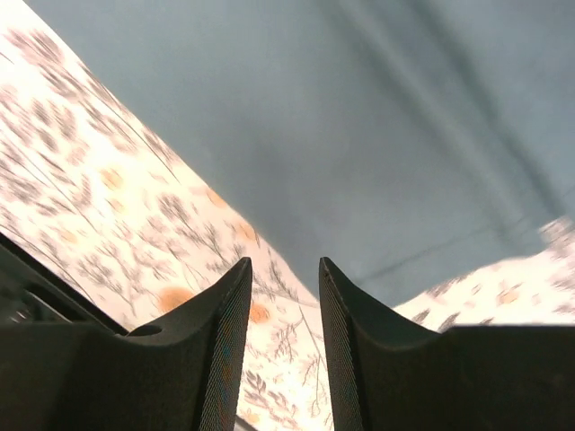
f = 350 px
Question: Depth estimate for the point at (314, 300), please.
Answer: The depth is 23.5 centimetres.

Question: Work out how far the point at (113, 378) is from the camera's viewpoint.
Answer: I'd say 4.0 centimetres.

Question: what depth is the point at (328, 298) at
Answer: Approximately 11.1 centimetres.

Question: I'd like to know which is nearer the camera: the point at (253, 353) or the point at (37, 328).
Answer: Looks like the point at (37, 328).

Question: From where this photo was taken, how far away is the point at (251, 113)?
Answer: It's roughly 18.0 centimetres from the lens.

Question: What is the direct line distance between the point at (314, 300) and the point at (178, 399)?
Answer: Roughly 18.3 centimetres in a straight line.

